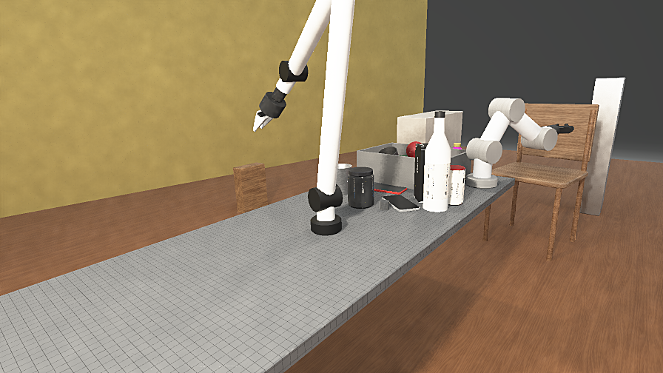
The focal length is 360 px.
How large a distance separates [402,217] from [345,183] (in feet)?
0.947

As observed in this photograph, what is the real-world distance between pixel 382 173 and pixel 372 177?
0.300 m

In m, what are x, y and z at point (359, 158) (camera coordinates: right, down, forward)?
(0.118, -0.118, 1.502)

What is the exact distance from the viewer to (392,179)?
1.412m

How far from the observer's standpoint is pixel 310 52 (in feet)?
3.305

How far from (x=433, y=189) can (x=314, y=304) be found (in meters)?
0.592

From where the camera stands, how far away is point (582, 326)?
1.514m

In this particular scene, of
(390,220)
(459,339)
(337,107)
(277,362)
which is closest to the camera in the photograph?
(277,362)

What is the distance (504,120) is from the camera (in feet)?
4.332

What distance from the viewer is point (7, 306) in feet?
2.245

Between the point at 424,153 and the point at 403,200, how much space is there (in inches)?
6.67

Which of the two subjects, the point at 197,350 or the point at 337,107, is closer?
the point at 197,350

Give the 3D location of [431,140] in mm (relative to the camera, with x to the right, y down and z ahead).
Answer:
(300, -136, 1082)

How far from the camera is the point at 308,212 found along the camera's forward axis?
1148 millimetres

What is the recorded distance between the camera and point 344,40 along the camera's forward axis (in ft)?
2.566

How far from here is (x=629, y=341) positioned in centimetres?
141.7

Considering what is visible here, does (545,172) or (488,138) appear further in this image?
(545,172)
